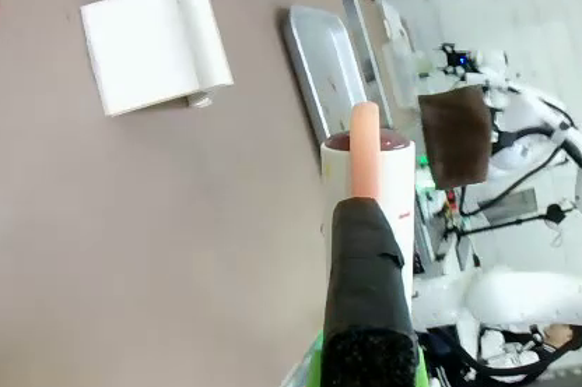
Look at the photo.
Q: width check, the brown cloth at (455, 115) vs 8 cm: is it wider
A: yep
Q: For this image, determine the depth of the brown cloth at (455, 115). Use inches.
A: Estimated at 32.6 in.
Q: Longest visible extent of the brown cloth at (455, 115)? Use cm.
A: Probably 16.1 cm.
